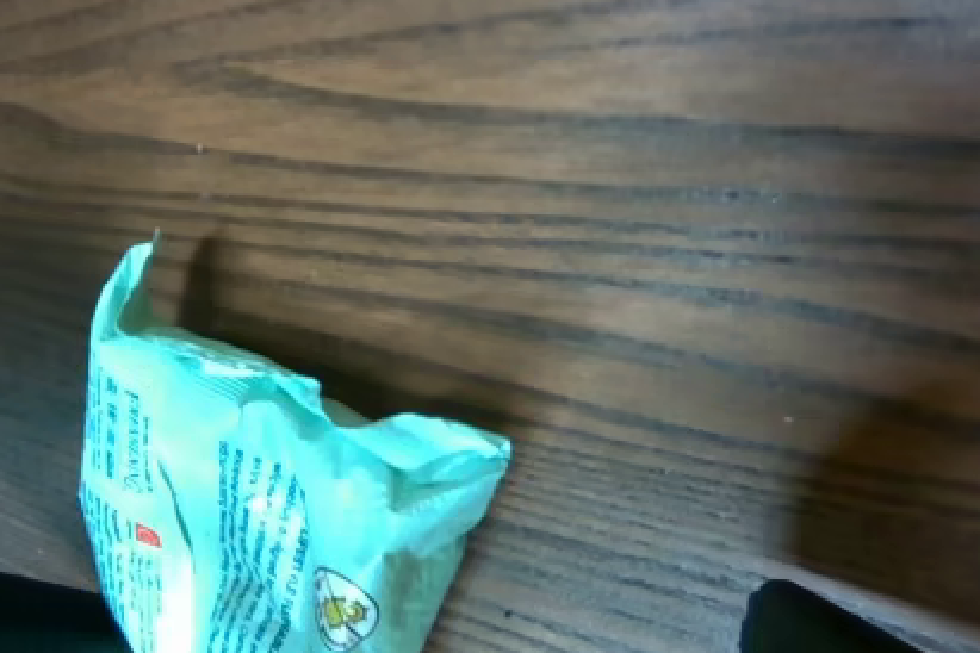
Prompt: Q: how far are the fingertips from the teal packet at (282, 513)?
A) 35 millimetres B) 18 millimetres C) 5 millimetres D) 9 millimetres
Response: A)

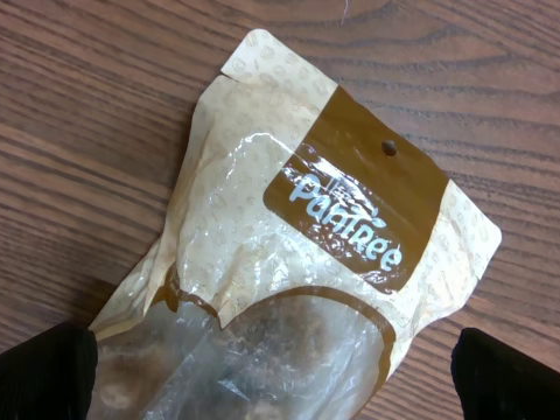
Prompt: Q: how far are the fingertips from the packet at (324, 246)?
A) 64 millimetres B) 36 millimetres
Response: A)

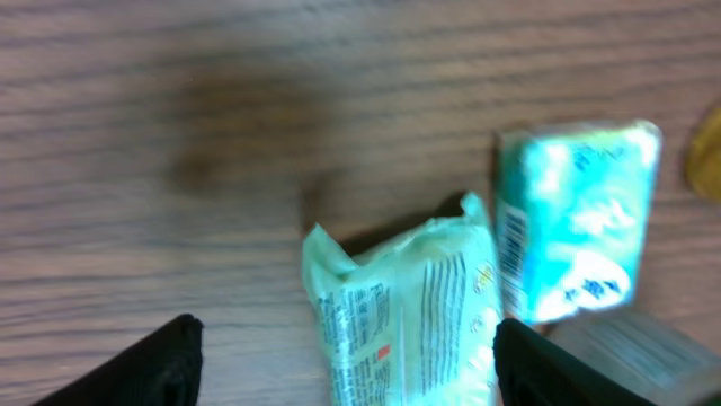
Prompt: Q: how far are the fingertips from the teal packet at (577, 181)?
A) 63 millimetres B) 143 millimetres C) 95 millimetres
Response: C)

